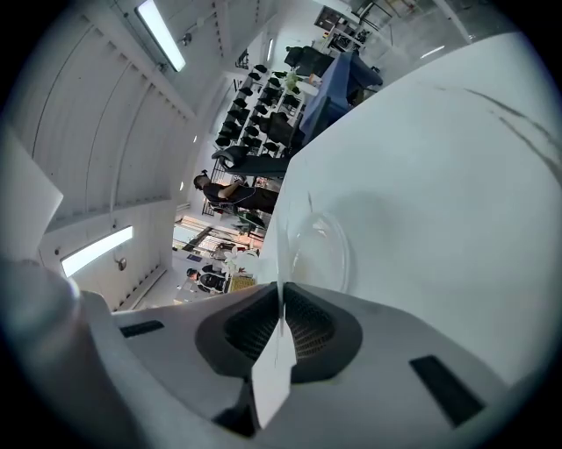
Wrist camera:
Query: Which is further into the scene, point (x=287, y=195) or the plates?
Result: The more distant is point (x=287, y=195).
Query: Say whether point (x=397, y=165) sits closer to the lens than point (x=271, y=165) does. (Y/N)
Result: Y
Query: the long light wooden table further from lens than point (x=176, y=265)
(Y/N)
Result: I can't tell, because I don't see any long light wooden table.
